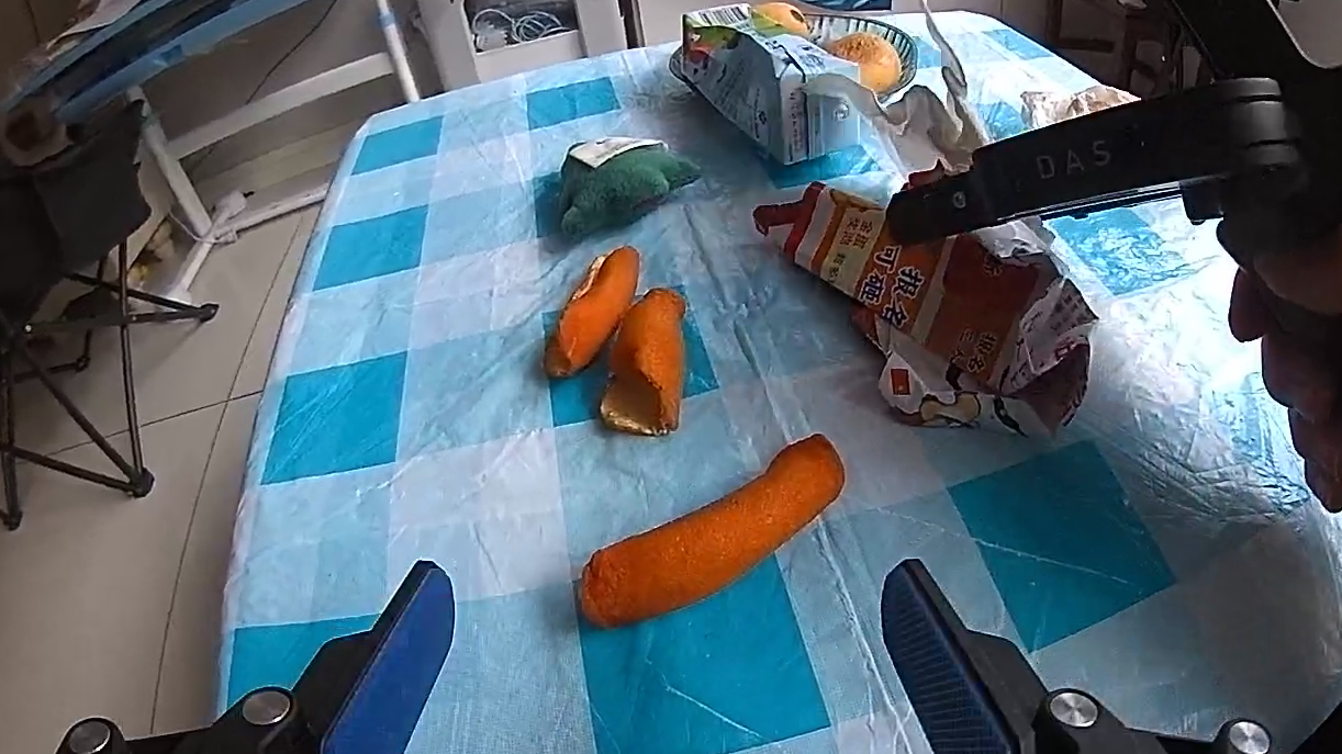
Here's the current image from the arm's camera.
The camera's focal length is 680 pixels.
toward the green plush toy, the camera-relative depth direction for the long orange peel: farther
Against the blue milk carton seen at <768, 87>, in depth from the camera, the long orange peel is closer.
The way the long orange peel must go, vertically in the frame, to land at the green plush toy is up.
